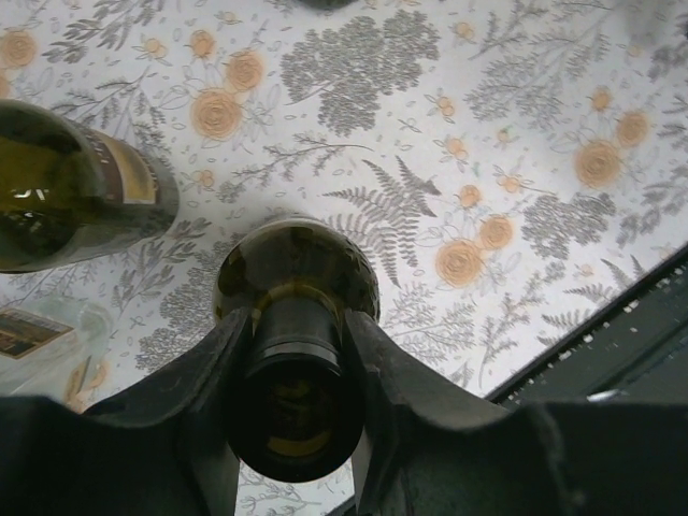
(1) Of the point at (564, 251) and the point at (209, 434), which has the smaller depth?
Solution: the point at (209, 434)
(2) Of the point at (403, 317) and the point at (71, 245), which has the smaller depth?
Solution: the point at (71, 245)
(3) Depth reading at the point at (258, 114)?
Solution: 37.1 cm
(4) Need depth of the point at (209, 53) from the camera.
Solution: 36.1 cm
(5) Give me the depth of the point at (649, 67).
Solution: 41.2 cm
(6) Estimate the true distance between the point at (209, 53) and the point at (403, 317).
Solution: 27.0 cm
